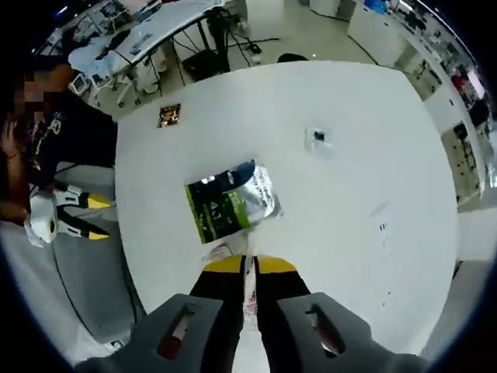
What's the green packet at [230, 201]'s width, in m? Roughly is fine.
Approximately 0.11 meters.
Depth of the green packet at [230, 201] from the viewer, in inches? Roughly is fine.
The green packet at [230, 201] sits about 12 inches away.
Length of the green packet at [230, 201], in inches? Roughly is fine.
6 inches end to end.
